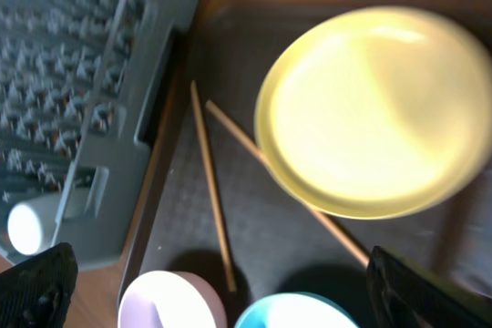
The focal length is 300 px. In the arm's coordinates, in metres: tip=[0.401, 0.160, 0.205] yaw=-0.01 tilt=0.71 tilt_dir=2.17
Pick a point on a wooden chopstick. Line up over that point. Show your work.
Wooden chopstick: at (349, 241)
Going straight down, the gripper lands at: (314, 226)
Error right in the picture ≈ 0.030 m
Error up in the picture ≈ -0.013 m
Picture right, in the arm's axes = (cos(yaw), sin(yaw)) = (cos(-0.01), sin(-0.01)) = (1.000, -0.010)
Picture up, in the arm's axes = (-sin(yaw), cos(yaw)) = (0.010, 1.000)
Move = error right × picture right + error up × picture up = 0.030 × (1.000, -0.010) + (-0.013) × (0.010, 1.000) = (0.030, -0.013) m
Target = tip + move = (0.401, 0.160) + (0.030, -0.013) = (0.431, 0.147) m
Distance to move = √(0.030² + (-0.013)²) = 0.033 m
Lined up before the move (within 0.02 m)? 0.033 ≥ 0.02, so no
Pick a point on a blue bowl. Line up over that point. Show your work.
Blue bowl: at (288, 309)
Going straight down, the gripper lands at: (314, 226)
Error right in the picture ≈ -0.024 m
Error up in the picture ≈ -0.075 m
Picture right, in the arm's axes = (cos(yaw), sin(yaw)) = (cos(-0.01), sin(-0.01)) = (1.000, -0.010)
Picture up, in the arm's axes = (-sin(yaw), cos(yaw)) = (0.010, 1.000)
Move = error right × picture right + error up × picture up = -0.024 × (1.000, -0.010) + (-0.075) × (0.010, 1.000) = (-0.025, -0.075) m
Target = tip + move = (0.401, 0.160) + (-0.025, -0.075) = (0.376, 0.085) m
Distance to move = √((-0.025)² + (-0.075)²) = 0.079 m
Lined up before the move (within 0.02 m)? 0.079 ≥ 0.02, so no
